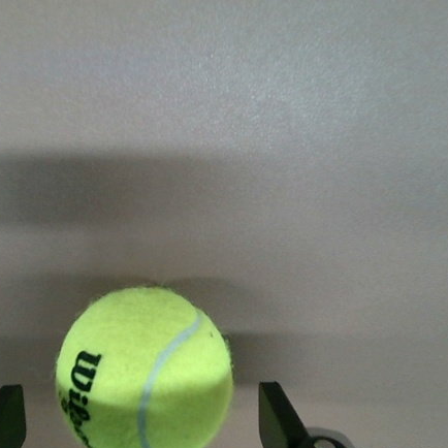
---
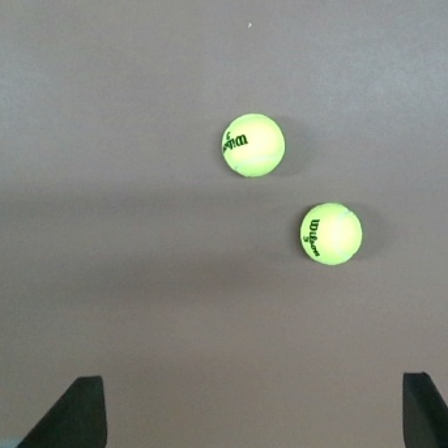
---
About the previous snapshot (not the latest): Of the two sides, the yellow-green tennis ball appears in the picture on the left.
